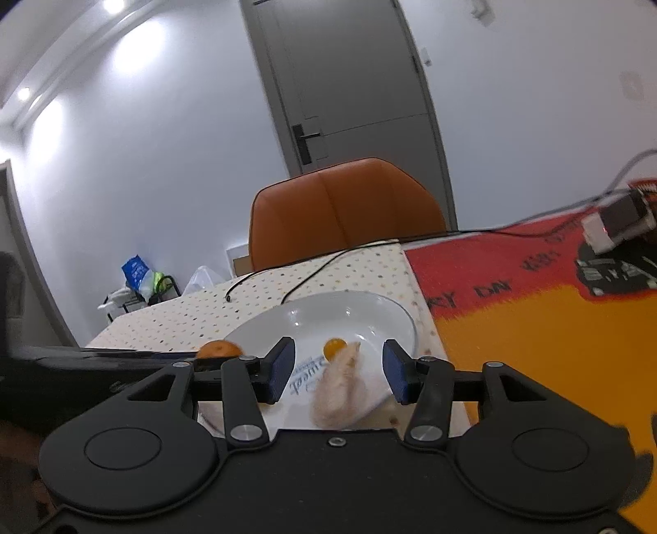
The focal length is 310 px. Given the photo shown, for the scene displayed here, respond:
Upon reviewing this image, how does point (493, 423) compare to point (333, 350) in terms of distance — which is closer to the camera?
point (493, 423)

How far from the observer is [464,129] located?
117.3 cm

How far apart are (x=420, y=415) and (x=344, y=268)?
42.6 cm

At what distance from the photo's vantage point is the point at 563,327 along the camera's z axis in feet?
0.745

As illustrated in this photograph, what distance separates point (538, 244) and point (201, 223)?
5.772 ft

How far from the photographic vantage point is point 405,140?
5.001 feet

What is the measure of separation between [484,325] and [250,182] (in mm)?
1598

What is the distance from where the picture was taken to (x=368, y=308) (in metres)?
0.303

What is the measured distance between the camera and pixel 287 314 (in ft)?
1.103

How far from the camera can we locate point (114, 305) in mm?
1693

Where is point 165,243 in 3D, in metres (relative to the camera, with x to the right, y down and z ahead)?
(-1.113, -0.186, 1.761)

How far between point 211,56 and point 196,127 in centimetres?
45.2

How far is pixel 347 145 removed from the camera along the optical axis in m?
1.544

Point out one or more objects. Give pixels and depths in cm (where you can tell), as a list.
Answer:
- kumquat (335, 348): 26.8 cm
- peeled segment (341, 390)
- mandarin (219, 350)

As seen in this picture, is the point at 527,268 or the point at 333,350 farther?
the point at 527,268

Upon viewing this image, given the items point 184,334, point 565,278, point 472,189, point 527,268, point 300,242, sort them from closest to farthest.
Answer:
point 565,278 → point 527,268 → point 184,334 → point 300,242 → point 472,189

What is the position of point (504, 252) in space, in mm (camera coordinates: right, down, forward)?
(238, -29, 393)

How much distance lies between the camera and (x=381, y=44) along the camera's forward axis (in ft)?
4.327
